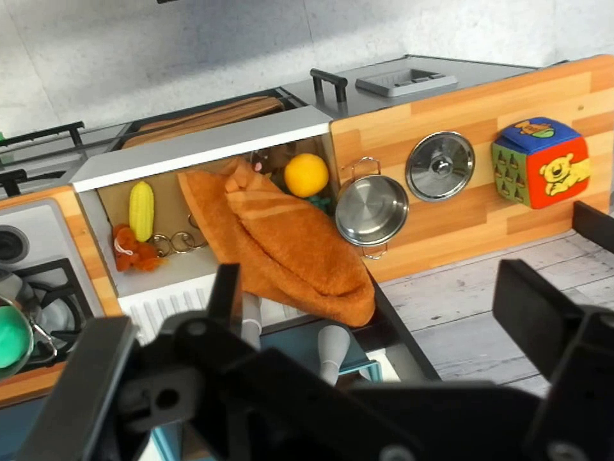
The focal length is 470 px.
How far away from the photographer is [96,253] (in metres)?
0.57

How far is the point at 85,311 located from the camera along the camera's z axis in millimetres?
576

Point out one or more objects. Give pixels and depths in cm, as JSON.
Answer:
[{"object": "small pan", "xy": [371, 211], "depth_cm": 60.6}, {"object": "yellow corn cob", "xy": [142, 211], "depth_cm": 61.7}, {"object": "lid", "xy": [440, 166], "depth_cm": 61.1}, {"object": "wooden desk", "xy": [464, 224], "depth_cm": 65.0}, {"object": "yellow ball", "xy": [307, 174], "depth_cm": 61.8}, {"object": "sink", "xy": [195, 151], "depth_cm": 58.2}]

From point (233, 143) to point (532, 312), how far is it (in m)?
0.49

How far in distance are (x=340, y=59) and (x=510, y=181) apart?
1.925ft

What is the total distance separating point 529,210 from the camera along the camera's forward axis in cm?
66.2

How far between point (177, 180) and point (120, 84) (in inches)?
18.61

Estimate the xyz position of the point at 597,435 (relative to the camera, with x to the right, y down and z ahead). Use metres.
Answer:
(0.044, 0.031, 0.073)

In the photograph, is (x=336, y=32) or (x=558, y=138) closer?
(x=558, y=138)

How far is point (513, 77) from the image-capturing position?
598mm

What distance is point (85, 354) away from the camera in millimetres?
101

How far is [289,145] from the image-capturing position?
0.61 m

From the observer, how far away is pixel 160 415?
4.51 inches

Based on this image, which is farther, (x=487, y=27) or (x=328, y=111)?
(x=487, y=27)

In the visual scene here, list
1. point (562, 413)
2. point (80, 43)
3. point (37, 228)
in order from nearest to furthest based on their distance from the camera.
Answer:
point (562, 413) → point (37, 228) → point (80, 43)

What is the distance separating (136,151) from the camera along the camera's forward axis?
2.126 feet

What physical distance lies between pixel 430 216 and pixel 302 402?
58.0 centimetres

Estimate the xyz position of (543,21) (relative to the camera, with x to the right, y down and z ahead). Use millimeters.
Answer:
(555, -490, 1114)
